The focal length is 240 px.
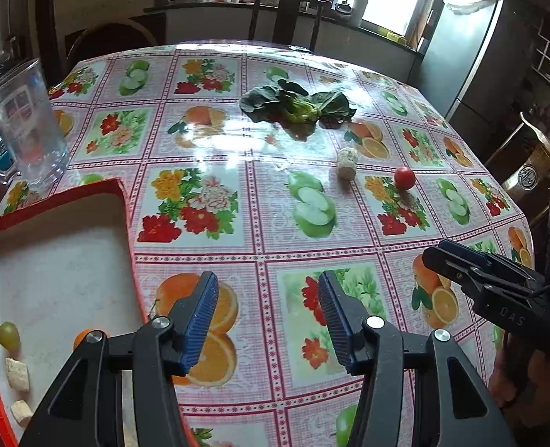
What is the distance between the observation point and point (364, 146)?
0.33 metres

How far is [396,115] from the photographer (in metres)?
0.39

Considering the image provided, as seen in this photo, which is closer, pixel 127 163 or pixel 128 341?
pixel 128 341

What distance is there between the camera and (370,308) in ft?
0.63

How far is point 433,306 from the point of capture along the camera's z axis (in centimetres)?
20.2

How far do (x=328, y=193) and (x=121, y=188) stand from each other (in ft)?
0.69

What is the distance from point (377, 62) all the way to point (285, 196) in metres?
1.65

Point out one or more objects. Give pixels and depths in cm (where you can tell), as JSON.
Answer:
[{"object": "leafy green vegetable", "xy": [298, 105], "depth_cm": 30.1}, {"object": "red-rimmed tray", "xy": [126, 213], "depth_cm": 16.6}, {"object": "tomato", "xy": [404, 177], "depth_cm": 28.0}, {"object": "chunk", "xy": [347, 162], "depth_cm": 26.2}, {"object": "green grape", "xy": [8, 335]}, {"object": "fridge", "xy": [461, 50]}]

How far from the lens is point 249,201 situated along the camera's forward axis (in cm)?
23.5

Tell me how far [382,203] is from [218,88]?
29.4 cm

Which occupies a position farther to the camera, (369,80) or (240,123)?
(369,80)

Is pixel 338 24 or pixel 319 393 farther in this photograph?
pixel 338 24

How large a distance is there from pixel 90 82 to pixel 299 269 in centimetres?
43.4

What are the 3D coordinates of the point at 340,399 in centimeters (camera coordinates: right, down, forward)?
(5.2, 13.8, 14.4)

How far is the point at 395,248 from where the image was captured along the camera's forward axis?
23.7 cm

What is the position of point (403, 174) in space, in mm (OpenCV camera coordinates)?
(172, -64, 281)

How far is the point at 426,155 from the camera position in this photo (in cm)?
35.6

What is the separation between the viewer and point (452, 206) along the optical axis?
0.29 meters
